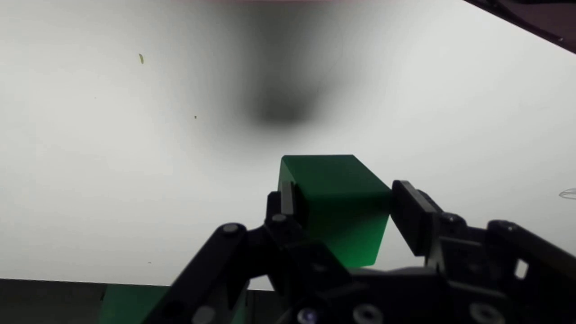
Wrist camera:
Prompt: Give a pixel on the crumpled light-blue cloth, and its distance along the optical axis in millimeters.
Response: can't see any crumpled light-blue cloth

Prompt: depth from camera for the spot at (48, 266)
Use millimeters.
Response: 605 mm

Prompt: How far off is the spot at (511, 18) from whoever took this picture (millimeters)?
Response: 321 mm

